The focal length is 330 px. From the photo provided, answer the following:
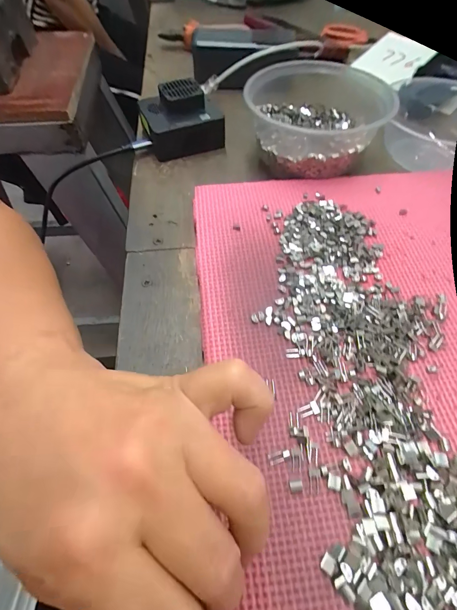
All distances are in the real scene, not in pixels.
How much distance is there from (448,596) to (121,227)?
0.652 m

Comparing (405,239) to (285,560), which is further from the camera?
(405,239)

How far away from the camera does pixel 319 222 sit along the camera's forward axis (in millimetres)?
268

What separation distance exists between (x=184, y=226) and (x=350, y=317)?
0.541ft

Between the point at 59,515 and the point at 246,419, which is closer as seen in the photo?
the point at 59,515

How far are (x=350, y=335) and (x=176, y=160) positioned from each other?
25.6 centimetres

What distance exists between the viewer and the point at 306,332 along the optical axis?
8.69 inches

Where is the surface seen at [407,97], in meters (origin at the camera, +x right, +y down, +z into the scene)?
(0.216, -0.250, 0.396)

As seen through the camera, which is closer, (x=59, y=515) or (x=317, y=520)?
(x=59, y=515)

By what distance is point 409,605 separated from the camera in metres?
0.145

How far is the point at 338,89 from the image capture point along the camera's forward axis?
14.04 inches

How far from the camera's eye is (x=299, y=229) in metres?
0.271

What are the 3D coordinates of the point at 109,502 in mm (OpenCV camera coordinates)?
(-34, 56, 94)

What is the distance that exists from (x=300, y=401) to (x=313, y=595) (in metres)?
0.089

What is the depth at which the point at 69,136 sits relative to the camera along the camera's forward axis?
51.2 cm

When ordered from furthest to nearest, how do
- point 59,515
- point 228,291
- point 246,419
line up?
point 228,291 > point 246,419 > point 59,515

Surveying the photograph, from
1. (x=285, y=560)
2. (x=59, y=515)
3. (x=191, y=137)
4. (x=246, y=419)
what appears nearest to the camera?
(x=59, y=515)

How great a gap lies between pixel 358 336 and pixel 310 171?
0.569 feet

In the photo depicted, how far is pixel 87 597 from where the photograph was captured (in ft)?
0.288

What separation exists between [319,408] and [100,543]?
0.136 m

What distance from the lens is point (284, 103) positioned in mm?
362

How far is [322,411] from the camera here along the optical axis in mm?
193

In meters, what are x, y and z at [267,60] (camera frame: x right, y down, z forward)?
(0.042, -0.266, 0.358)
